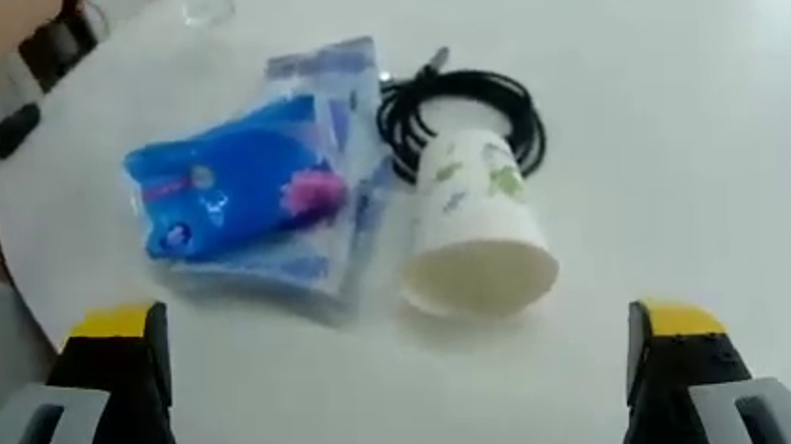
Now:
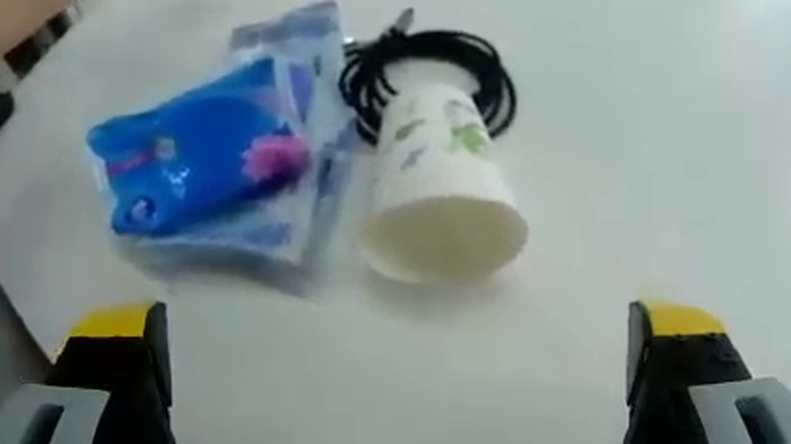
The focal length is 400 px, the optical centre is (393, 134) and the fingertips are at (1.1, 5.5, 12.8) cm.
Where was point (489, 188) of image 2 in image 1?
[523, 230]
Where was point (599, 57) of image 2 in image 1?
[624, 96]
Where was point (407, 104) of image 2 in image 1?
[446, 146]
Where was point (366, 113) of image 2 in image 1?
[401, 151]
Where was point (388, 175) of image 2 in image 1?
[431, 217]
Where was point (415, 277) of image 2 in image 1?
[450, 312]
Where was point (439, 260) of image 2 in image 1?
[475, 297]
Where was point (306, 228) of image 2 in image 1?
[343, 262]
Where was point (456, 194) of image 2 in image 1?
[495, 237]
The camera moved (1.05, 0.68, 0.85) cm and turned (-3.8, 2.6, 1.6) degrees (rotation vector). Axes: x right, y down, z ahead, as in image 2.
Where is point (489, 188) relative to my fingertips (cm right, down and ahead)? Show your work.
Same point in image 1: (523, 230)
Lens distortion: too large to triangulate
Depth by eye ≈ 14.3 cm
Right of the camera = (x − centre x) × depth / focal length = (489 − 393) × 14.3 / 400 = 3.4 cm
Down from the camera = (y − centre y) × depth / focal length = (188 − 134) × 14.3 / 400 = 1.9 cm
From the fingertips = (right, down, depth) − fingertips = (3.4, 1.9, 14.3) − (1.1, 5.5, 12.8) = (2.3, -3.6, 1.5) cm
Between the fingers? no
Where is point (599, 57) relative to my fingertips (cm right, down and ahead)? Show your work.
Same point in image 1: (624, 96)
Lens distortion: too large to triangulate
Depth by eye ≈ 27.1 cm
Right of the camera ≈ 15.6 cm
Down from the camera ≈ -5.8 cm
From the fingertips = (right, down, depth) − fingertips = (15.6, -5.8, 27.1) − (1.1, 5.5, 12.8) = (14.5, -11.3, 14.3) cm
Between the fingers? no
